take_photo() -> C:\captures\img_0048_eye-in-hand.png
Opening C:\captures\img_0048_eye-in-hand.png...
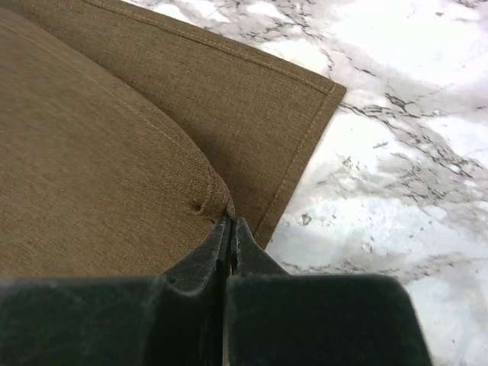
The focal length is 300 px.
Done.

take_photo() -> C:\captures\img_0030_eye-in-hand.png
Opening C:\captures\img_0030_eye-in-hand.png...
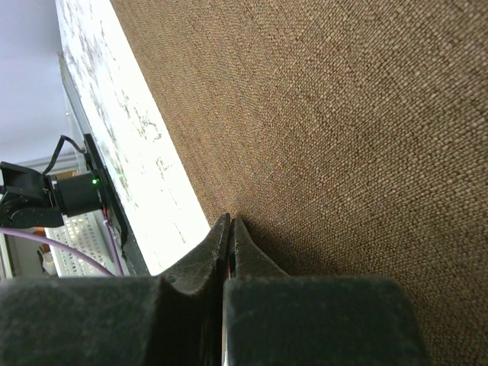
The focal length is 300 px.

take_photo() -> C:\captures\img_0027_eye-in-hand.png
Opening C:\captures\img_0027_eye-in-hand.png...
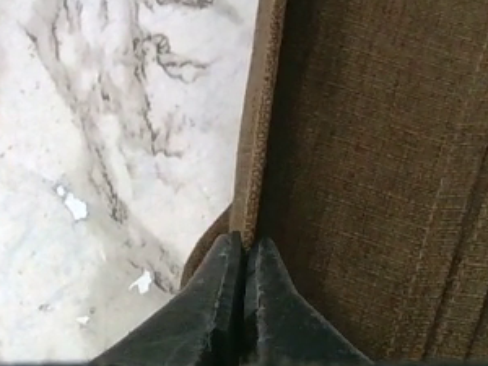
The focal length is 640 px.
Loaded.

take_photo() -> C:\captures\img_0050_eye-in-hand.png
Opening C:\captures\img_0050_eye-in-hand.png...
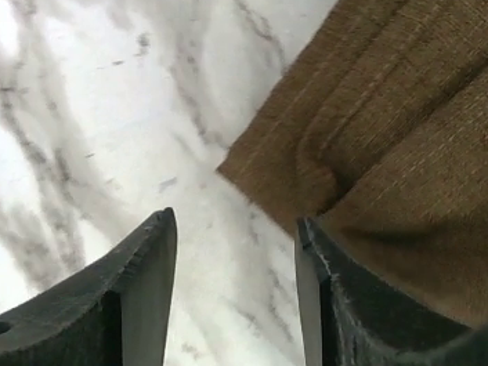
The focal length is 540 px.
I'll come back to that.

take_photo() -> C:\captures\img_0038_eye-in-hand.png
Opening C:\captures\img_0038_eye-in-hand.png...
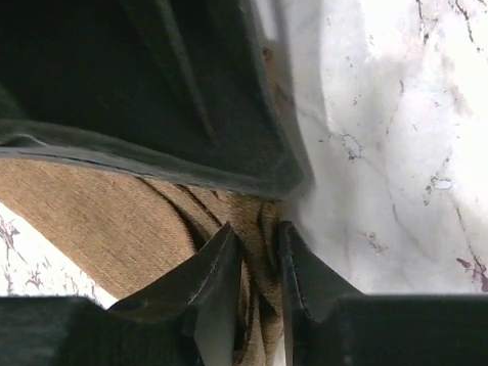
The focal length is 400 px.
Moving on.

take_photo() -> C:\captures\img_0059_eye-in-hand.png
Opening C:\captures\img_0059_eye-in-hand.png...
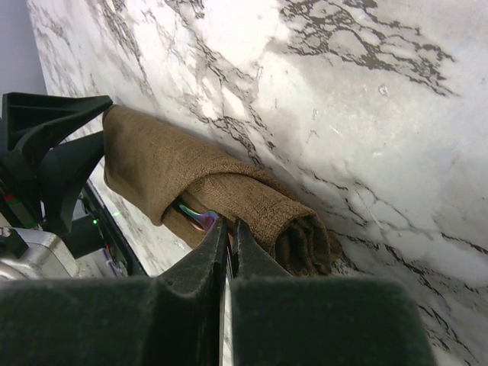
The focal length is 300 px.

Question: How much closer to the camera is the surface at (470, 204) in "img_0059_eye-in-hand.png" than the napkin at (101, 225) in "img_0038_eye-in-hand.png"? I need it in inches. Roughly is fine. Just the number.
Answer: 4

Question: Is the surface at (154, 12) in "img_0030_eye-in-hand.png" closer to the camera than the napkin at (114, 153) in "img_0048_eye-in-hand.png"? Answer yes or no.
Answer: yes

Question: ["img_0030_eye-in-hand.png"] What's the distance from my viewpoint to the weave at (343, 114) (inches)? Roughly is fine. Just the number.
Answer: 3

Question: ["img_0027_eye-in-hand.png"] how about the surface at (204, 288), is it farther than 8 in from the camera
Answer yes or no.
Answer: no

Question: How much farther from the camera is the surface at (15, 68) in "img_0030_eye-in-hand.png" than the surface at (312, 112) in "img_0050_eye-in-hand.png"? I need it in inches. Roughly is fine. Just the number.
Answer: 15

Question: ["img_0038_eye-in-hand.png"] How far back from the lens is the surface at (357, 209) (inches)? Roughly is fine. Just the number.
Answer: 6

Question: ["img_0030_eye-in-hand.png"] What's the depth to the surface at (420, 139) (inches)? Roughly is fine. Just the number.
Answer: 3

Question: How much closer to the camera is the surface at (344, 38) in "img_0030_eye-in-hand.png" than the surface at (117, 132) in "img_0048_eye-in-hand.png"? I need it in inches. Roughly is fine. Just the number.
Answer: 5

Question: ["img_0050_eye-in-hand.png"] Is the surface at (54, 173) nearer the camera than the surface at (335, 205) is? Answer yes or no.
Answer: no

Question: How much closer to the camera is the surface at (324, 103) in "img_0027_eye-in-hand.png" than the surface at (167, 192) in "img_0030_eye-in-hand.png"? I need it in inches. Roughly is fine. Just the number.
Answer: 2

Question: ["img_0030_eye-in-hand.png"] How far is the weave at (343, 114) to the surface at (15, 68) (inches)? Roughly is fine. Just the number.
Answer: 27

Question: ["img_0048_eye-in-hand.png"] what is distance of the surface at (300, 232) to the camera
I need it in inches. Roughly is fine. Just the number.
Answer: 7

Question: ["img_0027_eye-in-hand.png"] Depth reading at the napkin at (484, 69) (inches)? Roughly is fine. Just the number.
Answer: 7

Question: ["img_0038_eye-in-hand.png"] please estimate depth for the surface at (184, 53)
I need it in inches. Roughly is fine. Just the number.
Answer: 4

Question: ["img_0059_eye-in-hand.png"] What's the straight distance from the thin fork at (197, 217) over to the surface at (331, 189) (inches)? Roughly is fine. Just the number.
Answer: 3

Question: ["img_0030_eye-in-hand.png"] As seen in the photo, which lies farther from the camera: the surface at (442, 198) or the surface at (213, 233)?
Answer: surface at (213, 233)

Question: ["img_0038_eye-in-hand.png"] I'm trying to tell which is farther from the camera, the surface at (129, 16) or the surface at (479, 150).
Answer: surface at (479, 150)

